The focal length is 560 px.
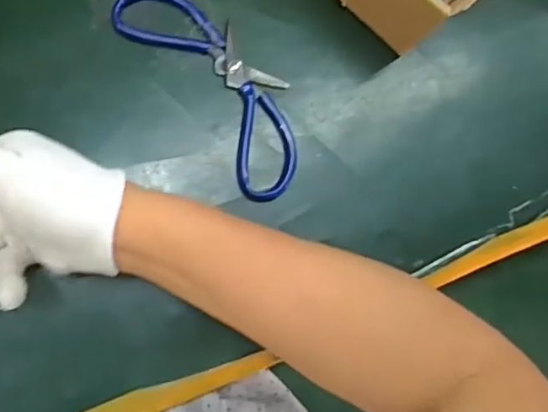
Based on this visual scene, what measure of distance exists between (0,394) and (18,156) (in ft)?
0.548

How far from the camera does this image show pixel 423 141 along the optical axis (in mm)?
410

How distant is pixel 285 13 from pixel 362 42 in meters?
0.058

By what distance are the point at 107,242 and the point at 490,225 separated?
0.260 meters

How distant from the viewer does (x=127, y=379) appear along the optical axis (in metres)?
0.357

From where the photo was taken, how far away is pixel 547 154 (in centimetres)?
42.5

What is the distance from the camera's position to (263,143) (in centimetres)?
37.8

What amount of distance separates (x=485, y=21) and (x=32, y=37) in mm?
326

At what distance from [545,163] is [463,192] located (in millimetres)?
68

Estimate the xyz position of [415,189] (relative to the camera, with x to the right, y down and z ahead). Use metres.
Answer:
(0.094, -0.013, 0.398)

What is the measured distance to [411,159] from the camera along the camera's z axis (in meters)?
0.403

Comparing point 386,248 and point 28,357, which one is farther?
point 386,248

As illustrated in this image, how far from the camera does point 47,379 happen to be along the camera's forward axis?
13.57 inches

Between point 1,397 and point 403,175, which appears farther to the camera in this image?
point 403,175

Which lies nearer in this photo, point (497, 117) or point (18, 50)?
point (18, 50)

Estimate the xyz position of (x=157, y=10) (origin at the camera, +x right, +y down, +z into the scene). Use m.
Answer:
(-0.082, -0.137, 0.372)

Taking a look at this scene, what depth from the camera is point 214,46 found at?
0.375 meters

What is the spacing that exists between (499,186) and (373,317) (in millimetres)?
144

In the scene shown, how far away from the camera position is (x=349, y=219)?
0.390 m

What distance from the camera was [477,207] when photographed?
0.401m

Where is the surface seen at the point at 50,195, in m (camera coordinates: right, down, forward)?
(-0.117, -0.006, 0.276)
